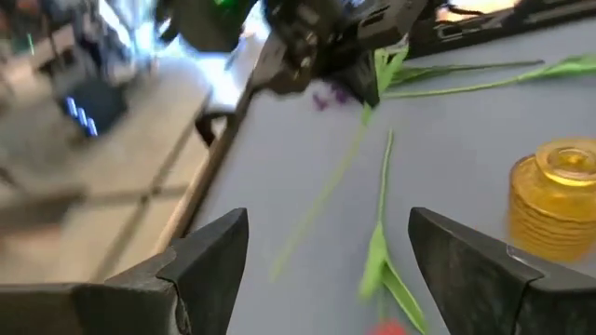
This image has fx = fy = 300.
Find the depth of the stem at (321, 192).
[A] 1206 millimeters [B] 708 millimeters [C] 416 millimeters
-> C
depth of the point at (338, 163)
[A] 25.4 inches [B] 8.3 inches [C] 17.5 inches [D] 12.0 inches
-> C
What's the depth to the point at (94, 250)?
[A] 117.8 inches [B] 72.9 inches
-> B
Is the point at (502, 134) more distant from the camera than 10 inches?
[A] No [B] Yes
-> B
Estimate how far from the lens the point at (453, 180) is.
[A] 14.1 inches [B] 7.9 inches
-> A
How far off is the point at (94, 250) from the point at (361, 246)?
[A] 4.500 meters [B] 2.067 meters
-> B
